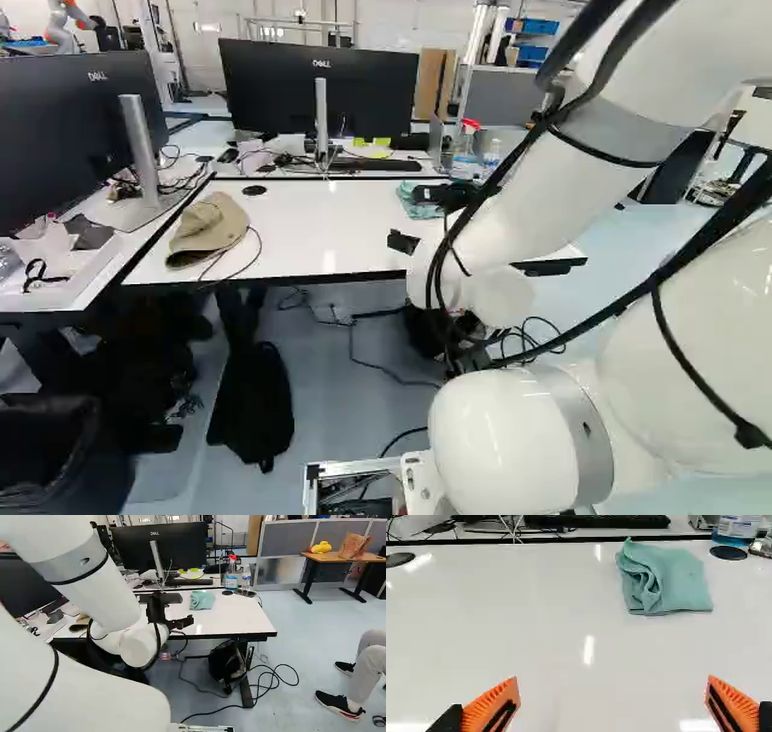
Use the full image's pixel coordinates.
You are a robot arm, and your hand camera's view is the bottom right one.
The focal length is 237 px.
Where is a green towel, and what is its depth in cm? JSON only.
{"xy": [662, 578], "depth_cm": 44.2}
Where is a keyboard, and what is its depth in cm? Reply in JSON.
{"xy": [585, 518], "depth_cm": 71.8}
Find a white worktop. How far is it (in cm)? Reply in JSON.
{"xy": [531, 653], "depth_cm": 32.7}
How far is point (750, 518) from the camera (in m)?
0.59
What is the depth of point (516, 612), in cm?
40.4
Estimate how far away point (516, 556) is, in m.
0.59
